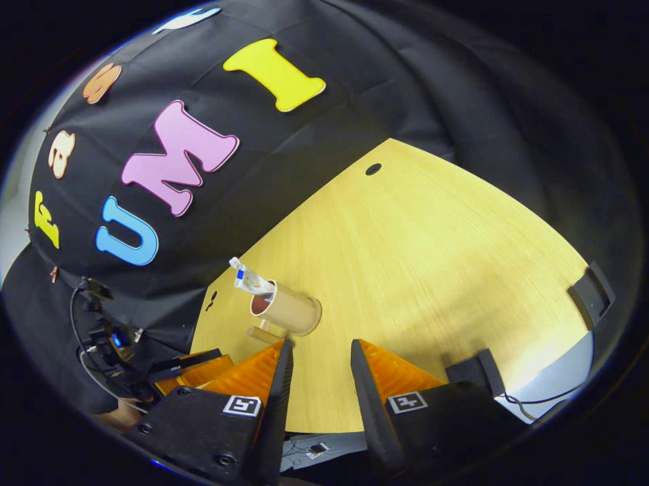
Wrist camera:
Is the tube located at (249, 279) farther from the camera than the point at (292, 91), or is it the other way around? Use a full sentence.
Given the tube located at (249, 279) and the point at (292, 91), the farther one from the lens is the point at (292, 91).
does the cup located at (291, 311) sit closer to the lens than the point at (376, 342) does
no
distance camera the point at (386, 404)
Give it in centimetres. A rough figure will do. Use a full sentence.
The point at (386, 404) sits 7cm from the camera.
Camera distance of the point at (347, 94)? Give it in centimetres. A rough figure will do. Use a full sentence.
The point at (347, 94) lies at roughly 49cm from the camera.
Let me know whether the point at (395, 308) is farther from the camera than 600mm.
no
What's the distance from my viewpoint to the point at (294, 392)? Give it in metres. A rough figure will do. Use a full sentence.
In this image, the depth of the point at (294, 392) is roughly 0.29m.
